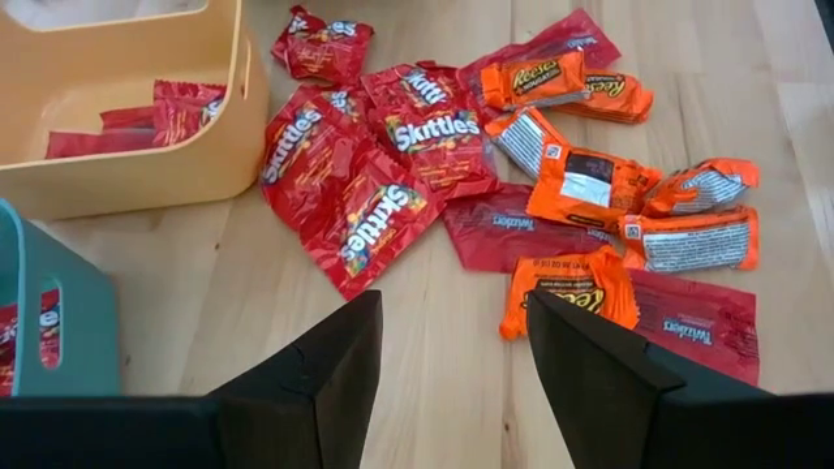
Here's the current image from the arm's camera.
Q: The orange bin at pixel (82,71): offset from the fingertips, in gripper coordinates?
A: left: 26.9 cm, then up: 6.7 cm, then forward: 24.5 cm
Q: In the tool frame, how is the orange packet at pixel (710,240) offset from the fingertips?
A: right: 15.5 cm, then down: 2.7 cm, then forward: 12.8 cm
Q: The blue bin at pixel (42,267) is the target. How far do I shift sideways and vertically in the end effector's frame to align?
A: left: 19.6 cm, then down: 2.8 cm
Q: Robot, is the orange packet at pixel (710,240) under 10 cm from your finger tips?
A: no
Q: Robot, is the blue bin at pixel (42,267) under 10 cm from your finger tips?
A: no
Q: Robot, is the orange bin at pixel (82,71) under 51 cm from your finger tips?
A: yes
